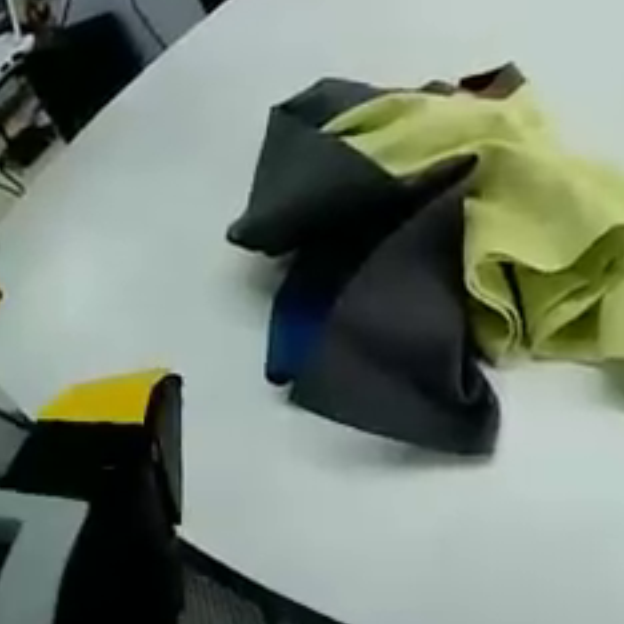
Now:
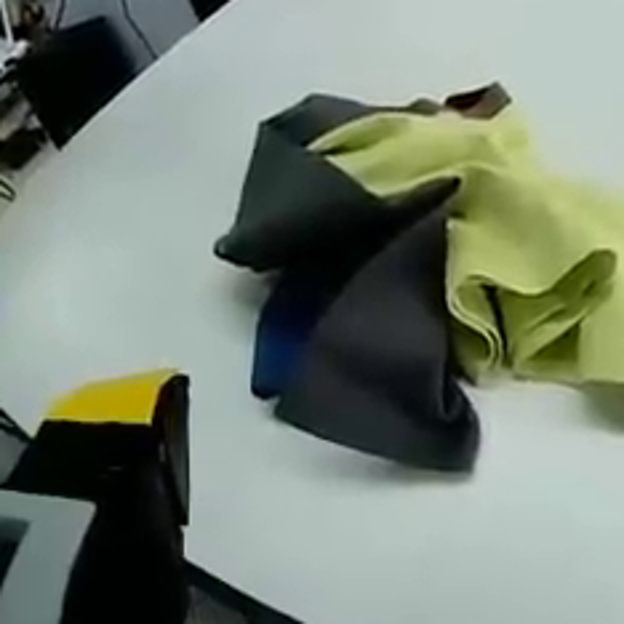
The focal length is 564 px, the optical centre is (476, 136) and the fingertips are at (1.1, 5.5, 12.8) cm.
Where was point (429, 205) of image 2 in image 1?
[444, 184]
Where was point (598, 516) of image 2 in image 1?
[621, 496]
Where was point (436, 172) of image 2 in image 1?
[452, 150]
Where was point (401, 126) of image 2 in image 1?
[415, 106]
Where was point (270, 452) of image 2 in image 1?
[285, 437]
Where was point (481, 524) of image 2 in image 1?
[501, 507]
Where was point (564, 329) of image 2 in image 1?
[583, 307]
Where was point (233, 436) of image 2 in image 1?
[246, 423]
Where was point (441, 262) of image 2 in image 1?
[458, 241]
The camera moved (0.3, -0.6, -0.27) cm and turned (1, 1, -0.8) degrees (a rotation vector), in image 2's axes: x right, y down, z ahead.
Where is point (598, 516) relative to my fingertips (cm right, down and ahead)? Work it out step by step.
Same point in image 1: (621, 496)
Lens distortion: too large to triangulate
Depth by eye ~ 18.0 cm
Right of the camera ~ 4.8 cm
Down from the camera ~ 14.8 cm
Offset = (right, down, depth) - fingertips = (4.8, 14.8, 18.0) - (1.1, 5.5, 12.8) = (3.7, 9.3, 5.2) cm
Is that point where the fingertips would close? no
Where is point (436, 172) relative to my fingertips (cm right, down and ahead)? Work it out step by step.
Same point in image 1: (452, 150)
Lens distortion: too large to triangulate
Depth by eye ~ 27.9 cm
Right of the camera = (x - centre x) * depth / focal length = (436 - 476) * 27.9 / 564 = -2.0 cm
Down from the camera = (y - centre y) * depth / focal length = (172 - 136) * 27.9 / 564 = 1.8 cm
Offset = (right, down, depth) - fingertips = (-2.0, 1.8, 27.9) - (1.1, 5.5, 12.8) = (-3.1, -3.7, 15.1) cm
Is that point where the fingertips would close? no
